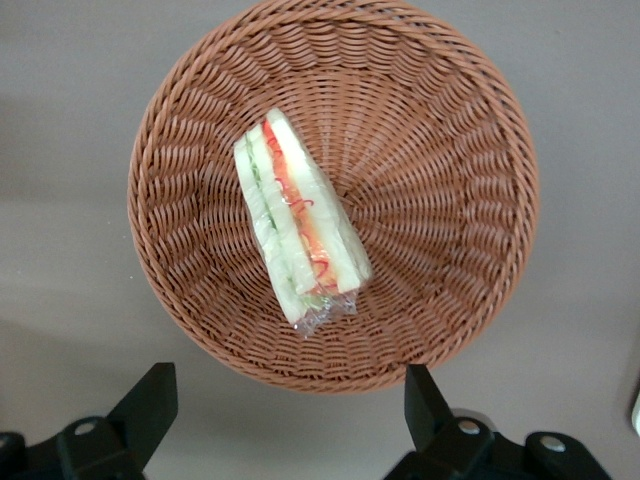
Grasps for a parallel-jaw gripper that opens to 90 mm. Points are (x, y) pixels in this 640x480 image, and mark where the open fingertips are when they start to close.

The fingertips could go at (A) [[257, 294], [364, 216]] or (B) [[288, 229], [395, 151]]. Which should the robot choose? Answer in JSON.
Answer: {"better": "A", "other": "finger_hits_object"}

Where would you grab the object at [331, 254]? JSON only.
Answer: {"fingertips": [[257, 273], [349, 211]]}

